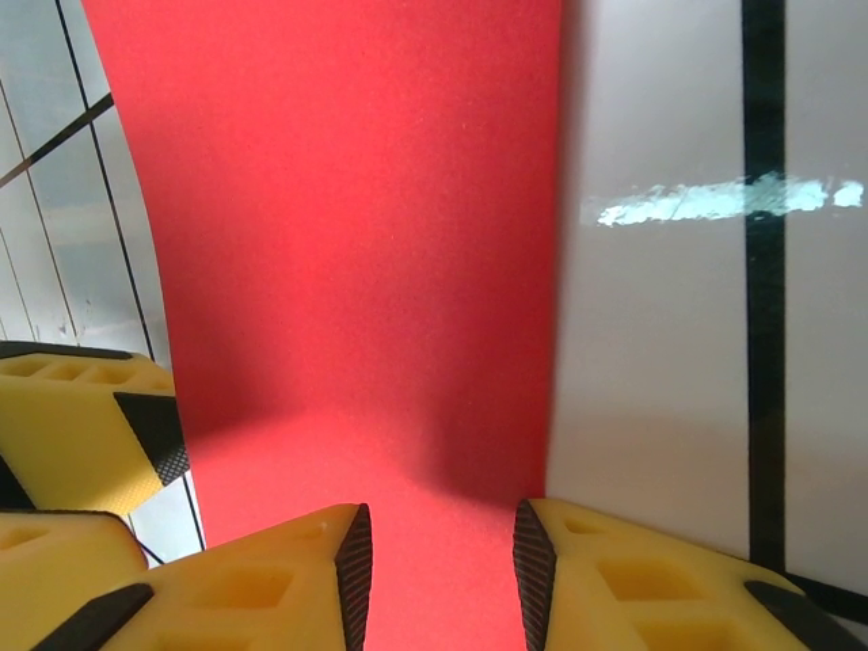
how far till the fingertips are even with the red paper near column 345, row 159 3.4 centimeters
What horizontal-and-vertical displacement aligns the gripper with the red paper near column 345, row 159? 1.8 centimeters to the left, 5.7 centimeters up
